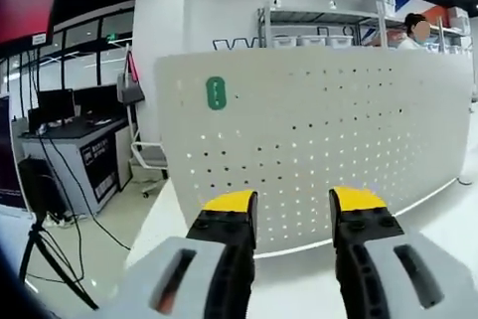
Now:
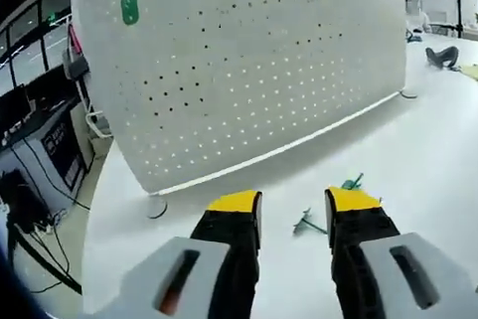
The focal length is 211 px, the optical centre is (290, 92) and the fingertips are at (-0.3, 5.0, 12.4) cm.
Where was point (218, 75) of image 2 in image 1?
[287, 159]
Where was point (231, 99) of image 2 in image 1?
[294, 182]
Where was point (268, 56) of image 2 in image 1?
[340, 145]
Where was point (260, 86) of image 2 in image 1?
[326, 172]
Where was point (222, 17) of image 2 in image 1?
[299, 102]
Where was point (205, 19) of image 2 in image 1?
[285, 104]
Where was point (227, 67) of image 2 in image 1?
[297, 153]
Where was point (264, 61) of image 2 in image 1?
[334, 147]
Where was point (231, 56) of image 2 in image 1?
[301, 140]
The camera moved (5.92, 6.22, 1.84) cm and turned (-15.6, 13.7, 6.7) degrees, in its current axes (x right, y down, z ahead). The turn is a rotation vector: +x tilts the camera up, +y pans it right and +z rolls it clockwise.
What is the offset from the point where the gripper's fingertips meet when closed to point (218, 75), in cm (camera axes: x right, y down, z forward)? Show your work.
Same point in image 1: (287, 159)
Lens distortion: too large to triangulate
Estimated depth: about 30.8 cm
Right of the camera: about -11.0 cm
Down from the camera: about -2.6 cm
From the fingertips = (right, down, depth) - fingertips = (-11.0, -2.6, 30.8) - (-0.3, 5.0, 12.4) = (-10.7, -7.6, 18.4) cm
Would the fingertips close on that exact spot? no
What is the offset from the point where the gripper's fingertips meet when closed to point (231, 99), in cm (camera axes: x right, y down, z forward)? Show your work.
Same point in image 1: (294, 182)
Lens distortion: too large to triangulate
Estimated depth: about 32.9 cm
Right of the camera: about -9.5 cm
Down from the camera: about 1.2 cm
From the fingertips = (right, down, depth) - fingertips = (-9.5, 1.2, 32.9) - (-0.3, 5.0, 12.4) = (-9.2, -3.8, 20.5) cm
Would the fingertips close on that exact spot? no
